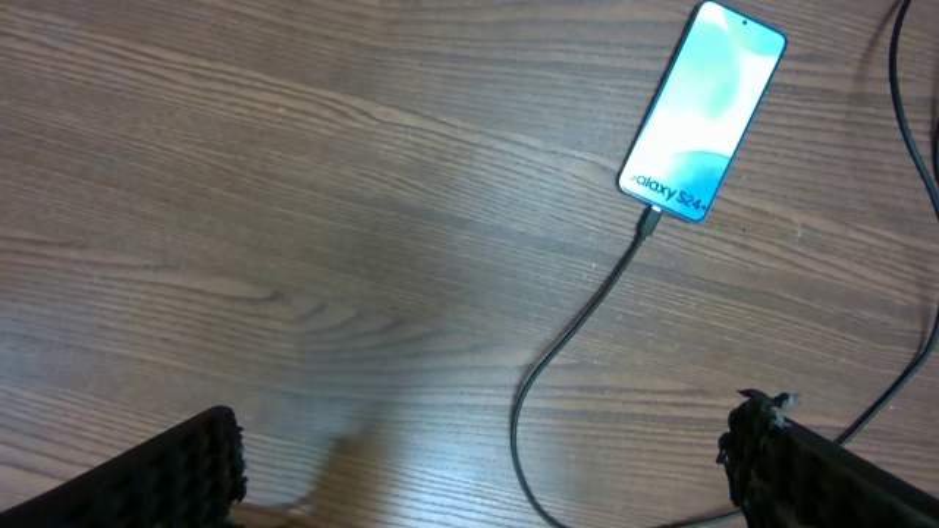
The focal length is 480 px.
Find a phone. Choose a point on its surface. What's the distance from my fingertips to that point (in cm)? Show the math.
Where the fingertips would meet: at (465, 433), depth ≈ 9.5 cm
Phone: at (731, 49), depth ≈ 36.0 cm
Ahead = object depth − fingertip depth = 36.0 − 9.5 = 26.5 cm
Right of the fingertips ≈ 20.0 cm
Down from the fingertips ≈ -19.9 cm
Straight-line distance = √(ahead² + right² + down²) = √(26.5² + 20.0² + (-19.9)²) = 38.7 cm
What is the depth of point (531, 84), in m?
0.367
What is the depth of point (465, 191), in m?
0.374
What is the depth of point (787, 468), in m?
0.079
